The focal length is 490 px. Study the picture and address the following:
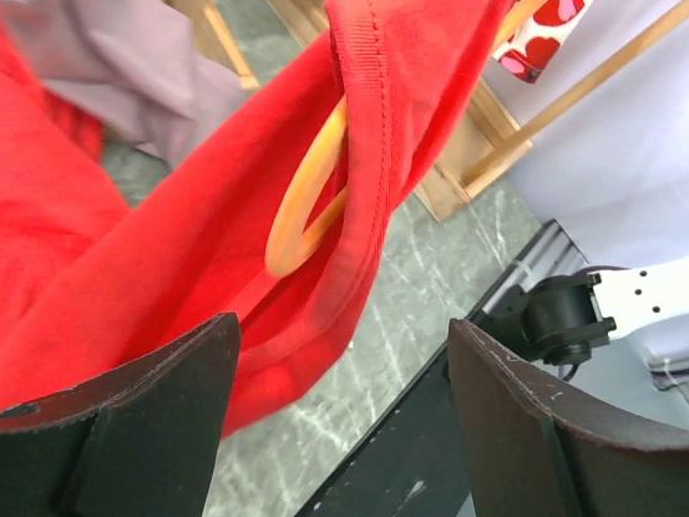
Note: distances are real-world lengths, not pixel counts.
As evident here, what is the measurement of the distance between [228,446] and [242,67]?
0.357 m

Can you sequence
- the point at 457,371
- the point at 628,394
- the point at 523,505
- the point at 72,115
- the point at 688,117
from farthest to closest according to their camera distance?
the point at 628,394
the point at 688,117
the point at 72,115
the point at 457,371
the point at 523,505

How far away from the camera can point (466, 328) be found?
5.10 inches

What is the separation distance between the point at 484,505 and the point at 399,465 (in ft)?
1.254

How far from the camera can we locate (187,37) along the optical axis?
1.317 feet

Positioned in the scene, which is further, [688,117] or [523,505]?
[688,117]

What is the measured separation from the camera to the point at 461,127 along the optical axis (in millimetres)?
738

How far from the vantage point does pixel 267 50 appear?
0.598 metres

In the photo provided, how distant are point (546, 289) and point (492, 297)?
0.135 metres

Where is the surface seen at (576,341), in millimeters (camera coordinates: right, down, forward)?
(225, 81, 462)

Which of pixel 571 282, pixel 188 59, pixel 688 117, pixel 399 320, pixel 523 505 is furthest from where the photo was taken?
pixel 688 117

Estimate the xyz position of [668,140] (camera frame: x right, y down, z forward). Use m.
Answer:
(0.431, -0.157, 0.630)

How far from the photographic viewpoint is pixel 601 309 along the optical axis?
17.98 inches

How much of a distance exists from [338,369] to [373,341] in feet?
0.174

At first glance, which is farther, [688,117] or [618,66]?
[688,117]

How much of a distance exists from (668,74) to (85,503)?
74.2cm

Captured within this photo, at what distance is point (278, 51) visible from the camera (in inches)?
23.91

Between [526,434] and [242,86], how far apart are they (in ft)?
1.536

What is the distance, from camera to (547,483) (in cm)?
6.7

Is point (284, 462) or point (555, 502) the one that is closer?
point (555, 502)

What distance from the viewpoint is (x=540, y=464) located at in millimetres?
71

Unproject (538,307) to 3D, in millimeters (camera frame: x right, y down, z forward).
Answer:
(200, 50, 492)

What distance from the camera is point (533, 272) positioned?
27.26 inches
